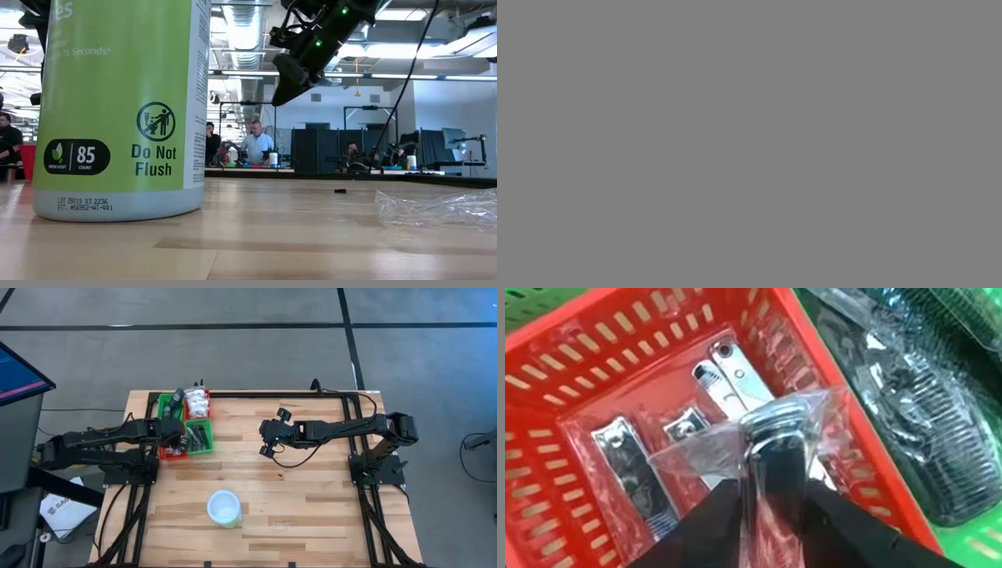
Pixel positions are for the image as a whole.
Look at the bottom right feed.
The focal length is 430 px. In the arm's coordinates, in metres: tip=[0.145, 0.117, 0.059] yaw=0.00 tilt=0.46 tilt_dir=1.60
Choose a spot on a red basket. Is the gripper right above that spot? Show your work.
Red basket: pixel (509, 403)
Going straight down, the gripper lands at: (764, 484)
Gap right in the image: about -0.093 m
Gap up in the image: about 0.030 m
Image right, in the arm's axes = (cos(yaw), sin(yaw)) = (cos(0.00), sin(0.00)) = (1.000, 0.000)
Image up, in the arm's axes = (-sin(yaw), cos(yaw)) = (0.000, 1.000)
Move = gap right * image right + gap up * image up = -0.093 * (1.000, 0.000) + 0.030 * (0.000, 1.000) = (-0.093, 0.030) m
Goal = tip + move = (0.145, 0.117) + (-0.093, 0.030) = (0.052, 0.147) m
Length of the move = sqrt((-0.093)^2 + 0.030^2) = 0.098 m
Lined up (within 0.02 m)? 0.098 >= 0.02, so no
